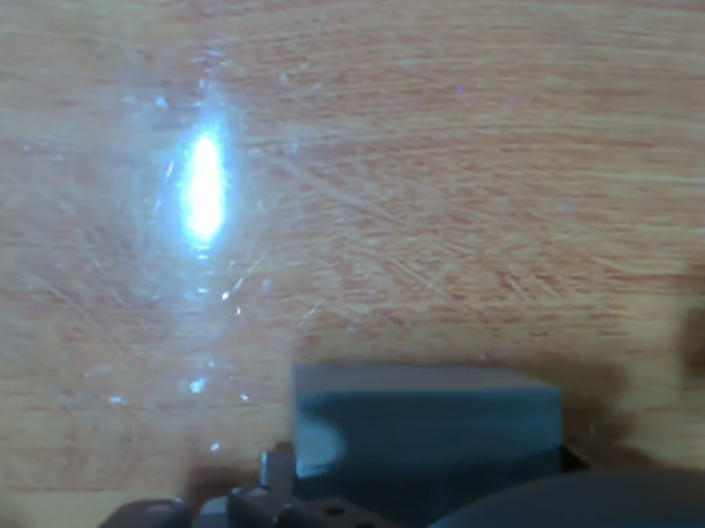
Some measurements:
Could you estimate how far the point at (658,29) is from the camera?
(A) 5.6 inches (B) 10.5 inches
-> (B) 10.5 inches
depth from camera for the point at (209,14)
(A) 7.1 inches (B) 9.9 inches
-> (B) 9.9 inches
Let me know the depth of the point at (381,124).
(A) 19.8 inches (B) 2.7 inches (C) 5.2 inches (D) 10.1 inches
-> (D) 10.1 inches
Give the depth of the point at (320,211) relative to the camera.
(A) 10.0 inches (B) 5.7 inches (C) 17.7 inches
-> (A) 10.0 inches
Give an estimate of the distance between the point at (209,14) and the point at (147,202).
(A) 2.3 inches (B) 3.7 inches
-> (A) 2.3 inches
